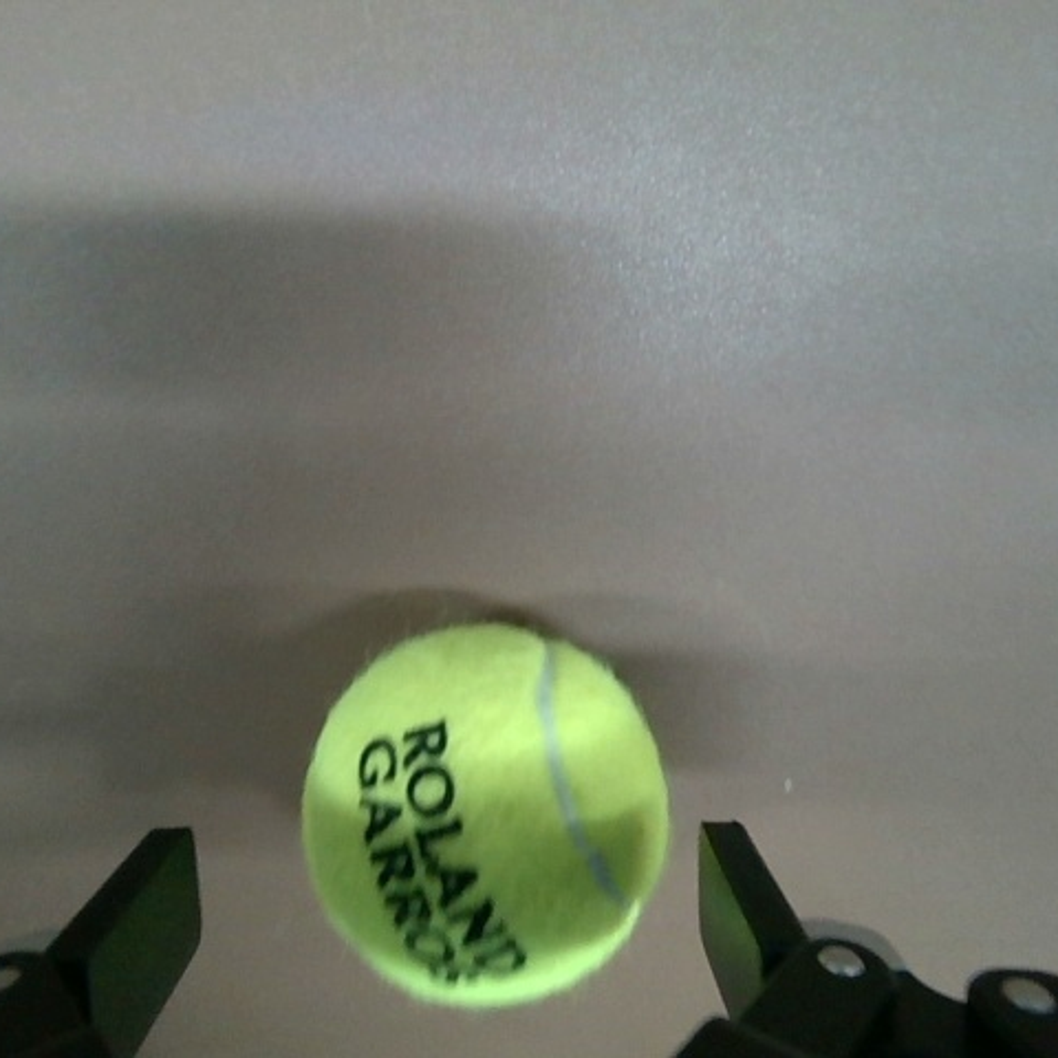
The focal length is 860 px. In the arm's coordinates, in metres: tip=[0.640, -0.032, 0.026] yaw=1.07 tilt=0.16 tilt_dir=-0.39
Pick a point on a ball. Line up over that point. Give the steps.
Ball: at (483, 810)
Where the gripper would land: (449, 843)
Error right in the picture ≈ 0.007 m
Error up in the picture ≈ 0.025 m
Picture right, in the arm's axes = (cos(yaw), sin(yaw)) = (cos(1.07), sin(1.07)) = (0.480, 0.877)
Picture up, in the arm's axes = (-sin(yaw), cos(yaw)) = (-0.877, 0.480)
Move = error right × picture right + error up × picture up = 0.007 × (0.480, 0.877) + 0.025 × (-0.877, 0.480) = (-0.019, 0.018) m
Goal = tip + move = (0.640, -0.032) + (-0.019, 0.018) = (0.621, -0.014) m
Length of the move = √((-0.019)² + 0.018²) = 0.026 m
Lined up to begin with (within 0.02 m)? 0.026 ≥ 0.02, so no
